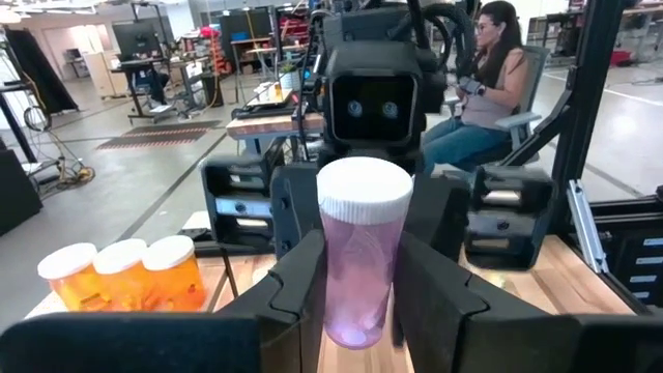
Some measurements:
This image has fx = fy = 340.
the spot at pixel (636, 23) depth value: 16 feet.
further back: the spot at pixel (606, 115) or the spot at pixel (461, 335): The spot at pixel (606, 115).
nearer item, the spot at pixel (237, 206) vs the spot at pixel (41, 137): The spot at pixel (237, 206).
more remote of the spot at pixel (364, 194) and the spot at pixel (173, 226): The spot at pixel (173, 226).
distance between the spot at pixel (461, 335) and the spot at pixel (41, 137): 18 feet.
